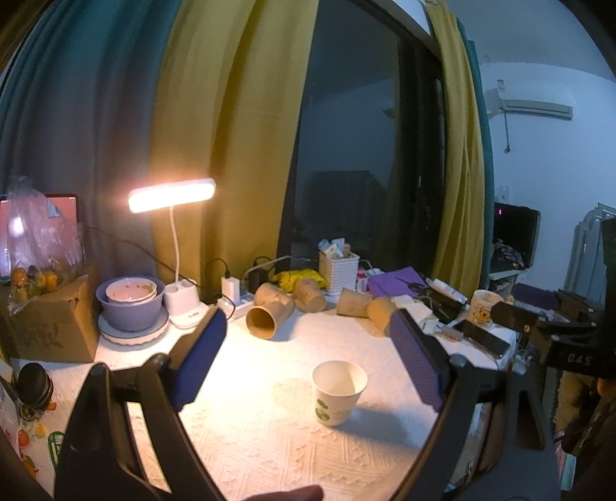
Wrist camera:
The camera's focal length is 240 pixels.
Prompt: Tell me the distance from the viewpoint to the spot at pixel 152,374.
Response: 6.1cm, roughly.

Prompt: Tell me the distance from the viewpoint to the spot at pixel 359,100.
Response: 87.8cm, roughly.

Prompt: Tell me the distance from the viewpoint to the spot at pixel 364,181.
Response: 98.0cm, roughly.

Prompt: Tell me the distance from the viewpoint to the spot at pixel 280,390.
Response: 32.2cm, roughly.

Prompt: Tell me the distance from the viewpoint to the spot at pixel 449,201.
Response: 102.4cm, roughly.

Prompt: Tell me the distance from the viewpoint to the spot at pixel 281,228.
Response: 69.8cm, roughly.

